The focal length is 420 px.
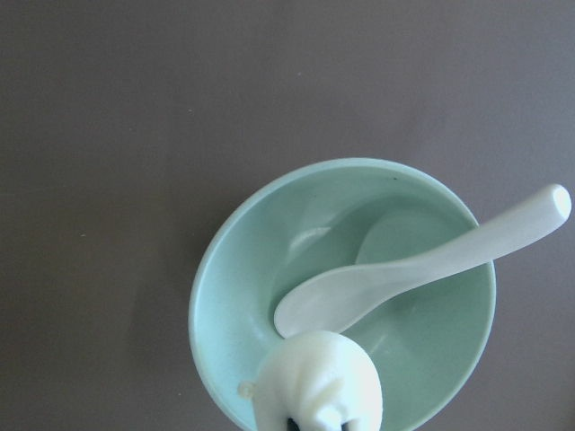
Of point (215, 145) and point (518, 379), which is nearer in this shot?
point (215, 145)

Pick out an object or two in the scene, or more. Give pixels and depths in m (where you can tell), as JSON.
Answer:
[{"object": "mint bowl", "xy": [225, 296]}, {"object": "bun", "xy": [319, 386], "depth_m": 0.124}]

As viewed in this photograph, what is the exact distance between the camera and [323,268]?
21.5cm

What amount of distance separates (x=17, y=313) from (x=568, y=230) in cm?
30.7

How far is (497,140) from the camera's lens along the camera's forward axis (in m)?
0.23

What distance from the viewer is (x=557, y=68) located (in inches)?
8.88

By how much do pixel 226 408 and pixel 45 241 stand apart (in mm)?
117

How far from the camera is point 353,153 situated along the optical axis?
0.22 meters

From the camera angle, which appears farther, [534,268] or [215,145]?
[534,268]

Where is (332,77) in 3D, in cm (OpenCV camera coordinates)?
(2.3, -6.9, 20.7)

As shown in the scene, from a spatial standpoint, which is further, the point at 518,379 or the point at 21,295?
the point at 518,379

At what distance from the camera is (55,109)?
19.0 centimetres

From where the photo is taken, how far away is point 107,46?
18.8 centimetres

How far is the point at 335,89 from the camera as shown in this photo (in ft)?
0.69

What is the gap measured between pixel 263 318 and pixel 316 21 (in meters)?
0.15

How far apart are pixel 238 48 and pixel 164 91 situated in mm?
40

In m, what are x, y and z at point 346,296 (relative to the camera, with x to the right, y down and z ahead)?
(0.029, 0.040, 0.208)

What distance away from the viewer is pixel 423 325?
21.3 centimetres
